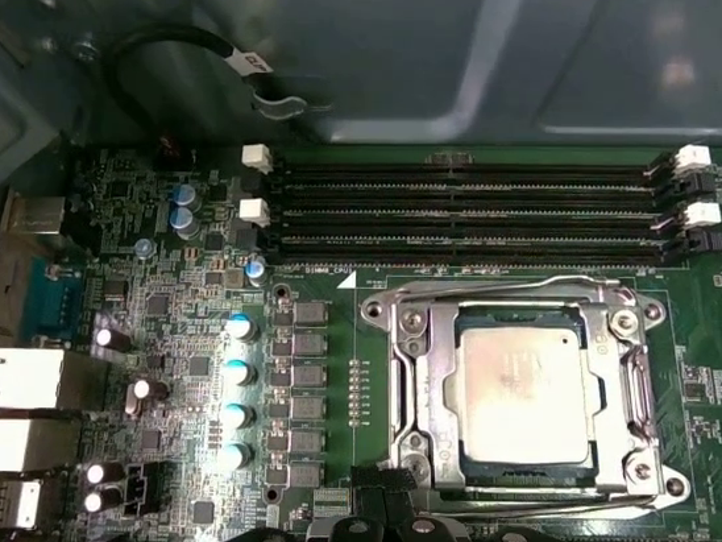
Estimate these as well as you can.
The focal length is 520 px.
Prompt: How far from the cpu cover at x=427, y=393 is the surface at x=445, y=505?
(a) 1.8 centimeters (b) 3.5 centimeters
Response: (b)

Prompt: Find out if the cpu cover at x=427, y=393 is farther than 39 centimeters from the camera
(a) Yes (b) No
Response: (b)

Prompt: Need to know the nearer one: the surface at x=445, y=505 or the surface at x=465, y=152.
(a) the surface at x=445, y=505 (b) the surface at x=465, y=152
Response: (a)

Prompt: Can you tell if the green board at x=311, y=401 is more than 8.7 centimeters away from the camera?
(a) Yes (b) No
Response: (a)

Prompt: Does the surface at x=518, y=541 appear deeper in the image than the surface at x=276, y=24?
(a) Yes (b) No
Response: (b)

Prompt: What's the 3D distance the surface at x=518, y=541 to the green board at x=311, y=401?
(a) 7.7 centimeters (b) 4.1 centimeters (c) 1.1 centimeters (d) 2.2 centimeters
Response: (a)

Prompt: Are the camera and the surface at x=244, y=79 separated by more than 8 centimeters?
(a) Yes (b) No
Response: (a)

Prompt: Where along the depth axis is the surface at x=186, y=70, counting from the camera?
(a) 23.7 centimeters (b) 10.7 centimeters (c) 35.2 centimeters (d) 15.9 centimeters
Response: (d)

